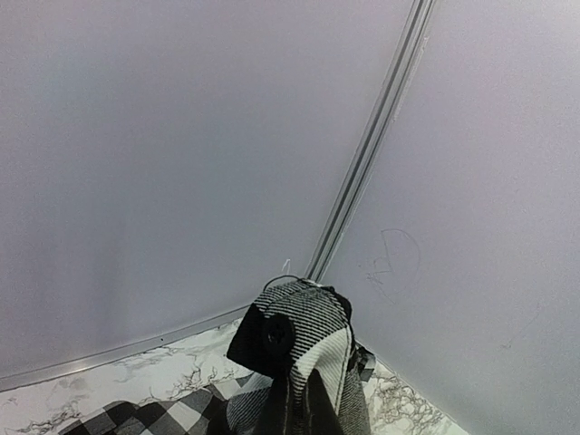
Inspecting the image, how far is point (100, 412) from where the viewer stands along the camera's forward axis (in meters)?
0.308

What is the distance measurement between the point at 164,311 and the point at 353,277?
41.6 centimetres

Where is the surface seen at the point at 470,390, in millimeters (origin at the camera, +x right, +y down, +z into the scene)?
(361, 343, 495)

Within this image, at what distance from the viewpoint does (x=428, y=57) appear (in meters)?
0.505

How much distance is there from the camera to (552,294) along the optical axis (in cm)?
39.1

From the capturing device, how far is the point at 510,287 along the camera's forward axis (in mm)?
447

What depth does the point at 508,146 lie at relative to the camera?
43.0 centimetres

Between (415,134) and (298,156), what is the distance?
9.59 inches

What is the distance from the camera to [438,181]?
0.531 metres

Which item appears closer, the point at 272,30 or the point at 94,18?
the point at 94,18

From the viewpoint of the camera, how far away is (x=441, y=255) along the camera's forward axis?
0.539 m

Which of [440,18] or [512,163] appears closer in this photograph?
[512,163]

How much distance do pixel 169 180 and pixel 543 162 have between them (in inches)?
22.60

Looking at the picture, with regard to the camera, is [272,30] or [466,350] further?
[466,350]

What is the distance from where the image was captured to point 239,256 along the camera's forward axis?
53.0 cm

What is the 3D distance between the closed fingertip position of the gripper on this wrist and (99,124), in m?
0.300

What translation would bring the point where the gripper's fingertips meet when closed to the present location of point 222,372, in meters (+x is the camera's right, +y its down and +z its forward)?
(-0.122, 0.192, 0.363)

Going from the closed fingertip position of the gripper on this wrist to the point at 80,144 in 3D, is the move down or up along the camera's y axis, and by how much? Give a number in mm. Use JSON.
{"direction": "up", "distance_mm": 133}

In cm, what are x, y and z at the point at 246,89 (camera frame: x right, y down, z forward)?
(-6.2, -17.0, 36.0)

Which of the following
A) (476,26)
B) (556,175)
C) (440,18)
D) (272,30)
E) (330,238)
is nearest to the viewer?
(272,30)

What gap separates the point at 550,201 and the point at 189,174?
1.843ft

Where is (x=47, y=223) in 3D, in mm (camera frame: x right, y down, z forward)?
(-271, 0, 259)

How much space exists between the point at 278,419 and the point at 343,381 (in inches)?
1.43

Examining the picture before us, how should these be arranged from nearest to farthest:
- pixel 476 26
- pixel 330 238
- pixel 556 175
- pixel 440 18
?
pixel 556 175 → pixel 476 26 → pixel 440 18 → pixel 330 238

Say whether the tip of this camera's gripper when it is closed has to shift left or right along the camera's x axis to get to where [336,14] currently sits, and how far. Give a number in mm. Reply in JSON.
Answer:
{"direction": "right", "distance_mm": 60}

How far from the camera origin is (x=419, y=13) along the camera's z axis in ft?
1.558

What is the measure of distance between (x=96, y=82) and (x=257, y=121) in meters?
0.222
